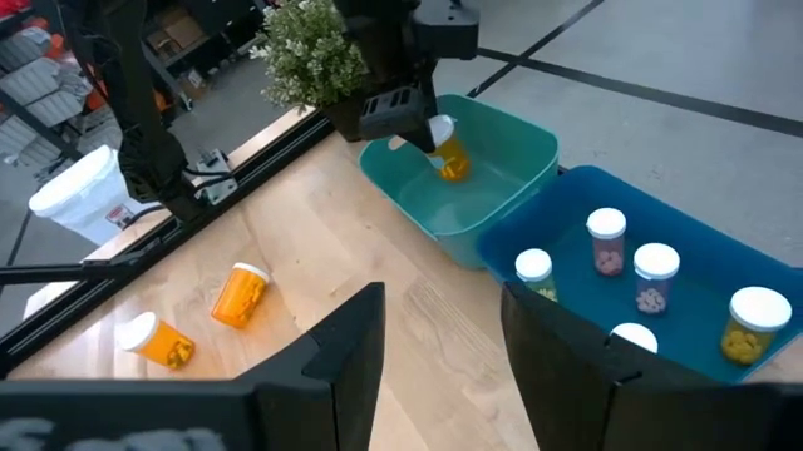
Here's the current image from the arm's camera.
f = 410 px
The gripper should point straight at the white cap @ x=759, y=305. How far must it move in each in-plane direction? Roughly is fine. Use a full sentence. Pointing the fingers straight at the white cap @ x=759, y=305 calls for a shift of 19 centimetres right and 7 centimetres down.
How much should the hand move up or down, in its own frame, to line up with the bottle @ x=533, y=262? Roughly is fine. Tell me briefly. Go 8 centimetres down.
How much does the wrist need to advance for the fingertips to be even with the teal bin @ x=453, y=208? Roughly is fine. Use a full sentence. Looking down the gripper's axis, the fingertips are behind the teal bin @ x=453, y=208 by 35 centimetres.
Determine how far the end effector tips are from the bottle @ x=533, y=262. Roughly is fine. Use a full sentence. The gap from the gripper tips to the bottle @ x=533, y=262 is around 22 centimetres.
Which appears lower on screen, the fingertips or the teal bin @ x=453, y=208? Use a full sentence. The fingertips are lower in the image.
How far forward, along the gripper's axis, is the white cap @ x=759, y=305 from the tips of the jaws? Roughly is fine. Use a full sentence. The white cap @ x=759, y=305 lies ahead of the gripper tips, along the gripper axis, by 10 centimetres.
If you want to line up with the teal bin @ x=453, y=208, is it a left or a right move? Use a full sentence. With the gripper as reference, the teal bin @ x=453, y=208 sits to the right.
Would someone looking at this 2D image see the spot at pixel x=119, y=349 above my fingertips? No.
